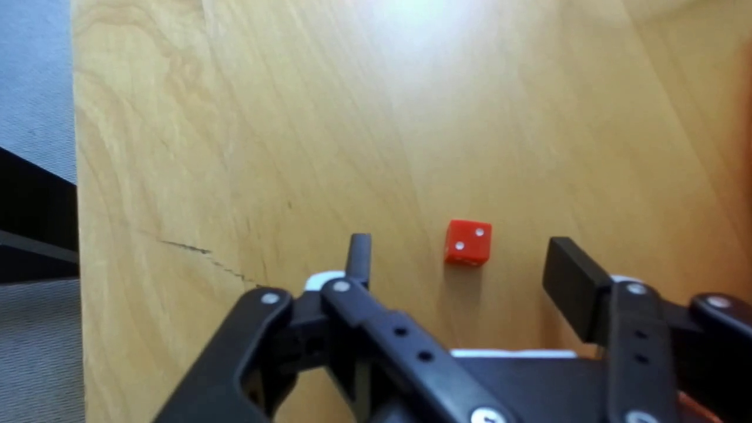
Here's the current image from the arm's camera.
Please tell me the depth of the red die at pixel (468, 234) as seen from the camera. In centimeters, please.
16
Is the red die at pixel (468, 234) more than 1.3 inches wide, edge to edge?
No
